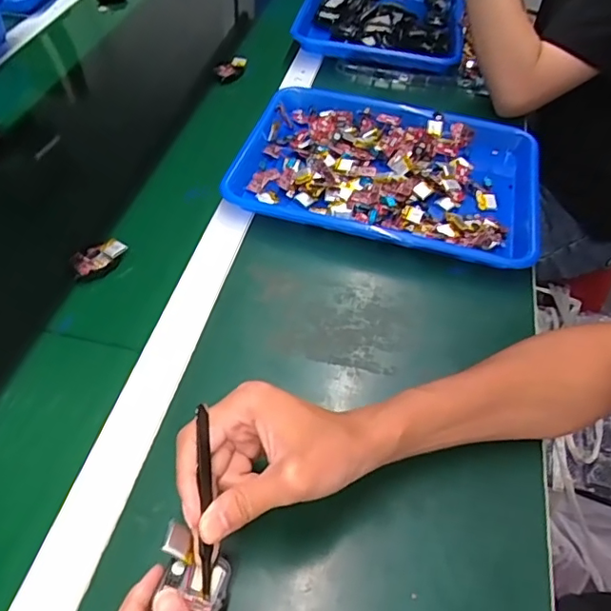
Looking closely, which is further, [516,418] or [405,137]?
[405,137]

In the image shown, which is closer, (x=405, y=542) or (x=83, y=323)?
(x=405, y=542)

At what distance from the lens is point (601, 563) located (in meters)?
0.694

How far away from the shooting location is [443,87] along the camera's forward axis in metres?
0.788

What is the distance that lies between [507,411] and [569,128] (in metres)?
0.526

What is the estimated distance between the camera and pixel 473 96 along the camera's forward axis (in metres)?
0.788

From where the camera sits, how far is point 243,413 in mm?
335

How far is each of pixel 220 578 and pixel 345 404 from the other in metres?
0.170

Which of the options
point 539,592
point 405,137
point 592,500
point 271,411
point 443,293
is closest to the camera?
point 271,411

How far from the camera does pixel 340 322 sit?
0.507 m

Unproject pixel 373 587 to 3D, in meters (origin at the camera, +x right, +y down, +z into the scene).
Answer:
(0.045, 0.187, 0.364)

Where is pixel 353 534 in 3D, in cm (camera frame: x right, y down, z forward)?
(3.4, 16.0, 38.4)

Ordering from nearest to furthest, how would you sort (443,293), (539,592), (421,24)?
(539,592) → (443,293) → (421,24)

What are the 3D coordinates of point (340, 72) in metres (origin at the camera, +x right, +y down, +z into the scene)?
(0.051, -0.342, 0.807)

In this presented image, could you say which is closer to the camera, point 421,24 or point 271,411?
point 271,411

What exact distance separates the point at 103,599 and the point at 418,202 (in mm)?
467

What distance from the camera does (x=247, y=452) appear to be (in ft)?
1.178

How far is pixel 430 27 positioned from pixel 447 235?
1.511 ft

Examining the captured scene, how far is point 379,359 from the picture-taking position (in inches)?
18.95

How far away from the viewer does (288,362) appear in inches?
18.70

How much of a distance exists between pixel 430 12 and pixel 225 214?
55.9 cm

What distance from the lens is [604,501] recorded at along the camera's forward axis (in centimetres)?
70.8

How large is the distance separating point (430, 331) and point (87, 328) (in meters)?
0.311
